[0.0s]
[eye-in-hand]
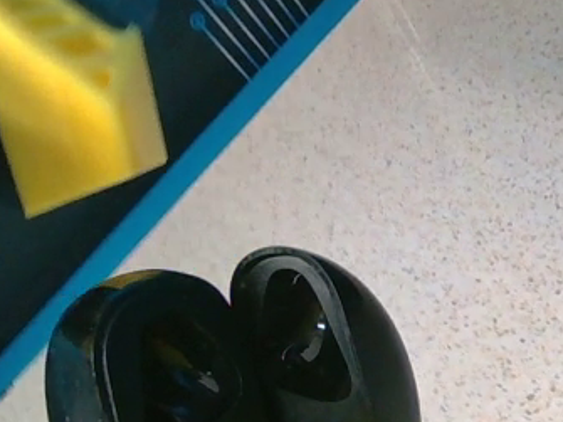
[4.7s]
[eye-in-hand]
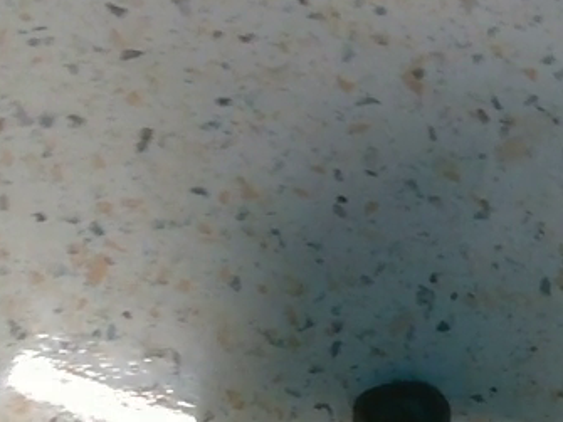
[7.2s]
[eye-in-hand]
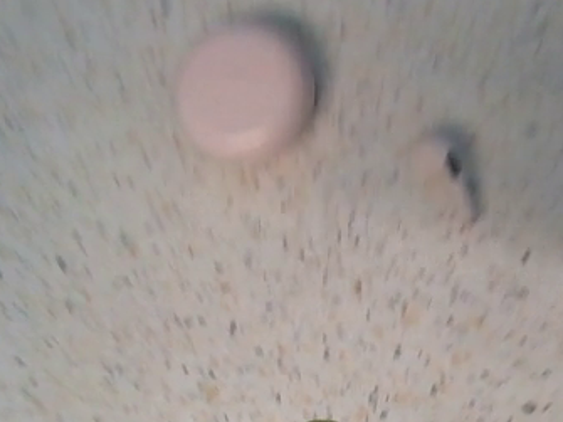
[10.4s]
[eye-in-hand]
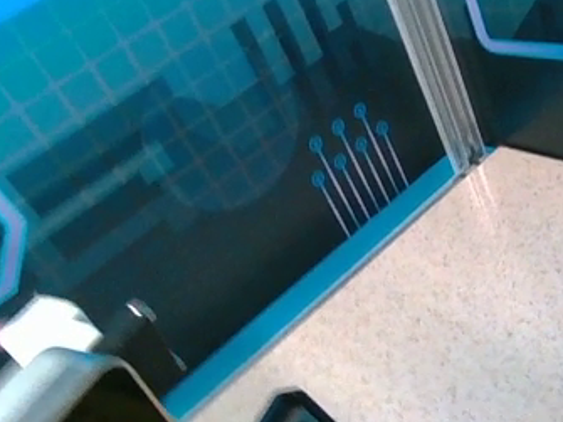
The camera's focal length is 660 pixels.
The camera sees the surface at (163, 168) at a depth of seventy-one centimetres.
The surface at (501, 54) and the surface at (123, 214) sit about forty-six centimetres from each other.
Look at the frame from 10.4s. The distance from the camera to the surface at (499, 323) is sixty-one centimetres.
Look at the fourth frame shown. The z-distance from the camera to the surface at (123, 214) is seventy centimetres.
